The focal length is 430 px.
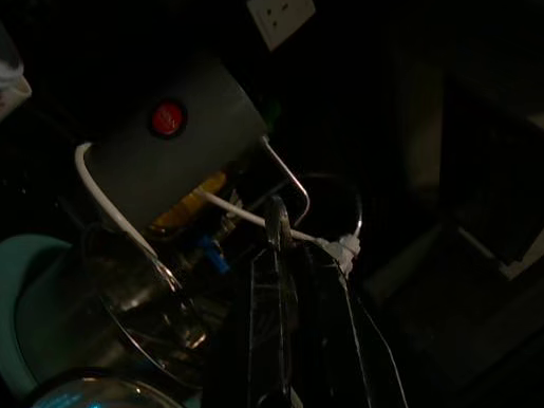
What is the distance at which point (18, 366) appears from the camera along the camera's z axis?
24.2 cm

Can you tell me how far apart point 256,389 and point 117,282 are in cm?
30.9

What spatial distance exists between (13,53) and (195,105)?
0.711 feet

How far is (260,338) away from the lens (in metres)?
0.074

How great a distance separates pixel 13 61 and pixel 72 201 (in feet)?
0.773

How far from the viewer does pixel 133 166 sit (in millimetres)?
465

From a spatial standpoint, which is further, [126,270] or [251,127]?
[251,127]

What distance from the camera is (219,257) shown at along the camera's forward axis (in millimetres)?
703

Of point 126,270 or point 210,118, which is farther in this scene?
point 210,118

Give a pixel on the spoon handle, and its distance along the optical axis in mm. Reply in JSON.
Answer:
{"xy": [277, 269], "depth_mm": 91}

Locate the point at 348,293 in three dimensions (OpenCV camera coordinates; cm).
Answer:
(1.5, 1.7, 8.5)

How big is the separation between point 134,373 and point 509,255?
3.015 feet

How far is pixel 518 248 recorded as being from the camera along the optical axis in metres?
0.898

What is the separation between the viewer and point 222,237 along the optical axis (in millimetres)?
725

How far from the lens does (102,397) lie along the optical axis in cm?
19.2

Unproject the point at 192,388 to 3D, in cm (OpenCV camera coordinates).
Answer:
(-5.2, 12.1, 27.7)

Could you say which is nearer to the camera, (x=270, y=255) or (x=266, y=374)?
(x=266, y=374)

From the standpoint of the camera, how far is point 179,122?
18.22 inches
